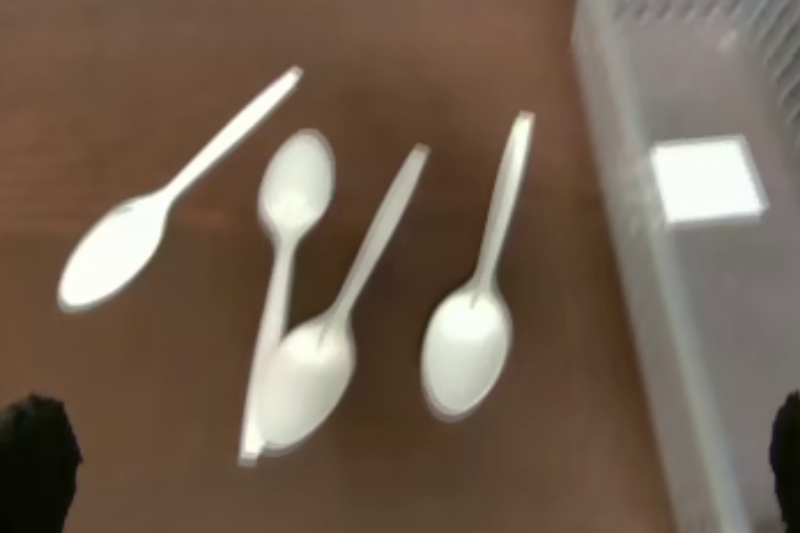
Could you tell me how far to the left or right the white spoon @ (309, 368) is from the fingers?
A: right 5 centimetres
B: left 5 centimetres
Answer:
B
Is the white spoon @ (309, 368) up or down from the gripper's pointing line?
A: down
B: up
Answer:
A
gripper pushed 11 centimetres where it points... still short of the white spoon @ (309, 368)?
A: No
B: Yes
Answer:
B
